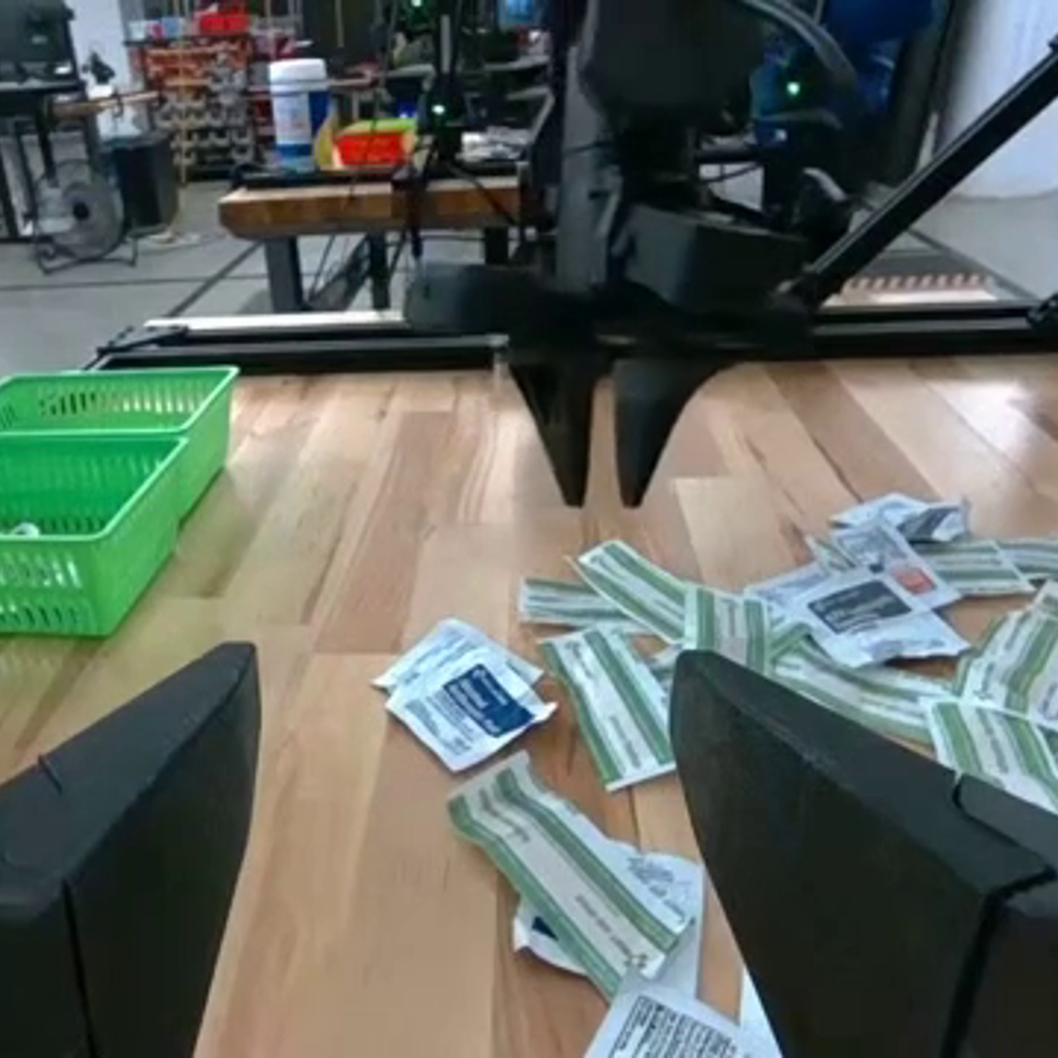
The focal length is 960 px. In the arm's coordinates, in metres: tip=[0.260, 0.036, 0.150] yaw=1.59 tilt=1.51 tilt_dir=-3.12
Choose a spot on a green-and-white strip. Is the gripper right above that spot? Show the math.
Green-and-white strip: pixel (551, 850)
Going straight down, the gripper lands: below the picture
Gap right in the picture ≈ 0.026 m
Gap up in the picture ≈ 0.144 m
Picture right, in the arm's axes = (cos(yaw), sin(yaw)) = (cos(1.59), sin(1.59)) = (-0.019, 1.000)
Picture up, in the arm's axes = (-sin(yaw), cos(yaw)) = (-1.000, -0.019)
Move = gap right · picture right + gap up · picture up = 0.026 · (-0.019, 1.000) + 0.144 · (-1.000, -0.019) = (-0.144, 0.023) m
New position = tip + move = (0.260, 0.036) + (-0.144, 0.023) = (0.116, 0.059) m
Length of the move = √((-0.144)² + 0.023²) = 0.146 m
Lined up (within 0.02 m)? 0.146 ≥ 0.02, so no
